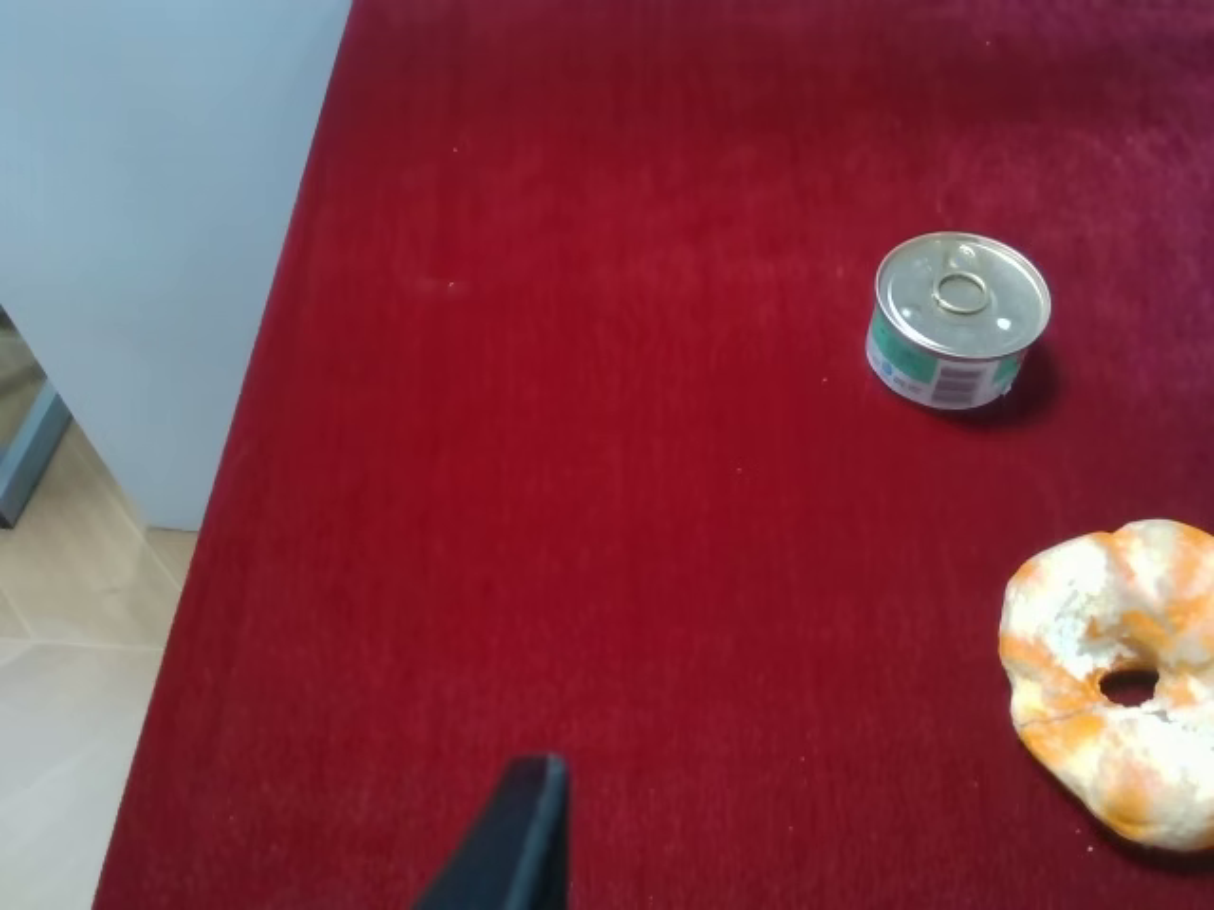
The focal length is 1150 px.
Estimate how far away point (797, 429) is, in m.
0.446
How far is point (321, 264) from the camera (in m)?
0.498
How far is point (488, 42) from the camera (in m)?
0.593
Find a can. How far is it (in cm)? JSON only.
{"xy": [960, 319], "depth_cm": 43.4}
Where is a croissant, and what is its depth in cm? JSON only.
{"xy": [1120, 673], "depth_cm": 38.0}
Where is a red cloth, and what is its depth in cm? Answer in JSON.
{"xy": [571, 474], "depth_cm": 43.3}
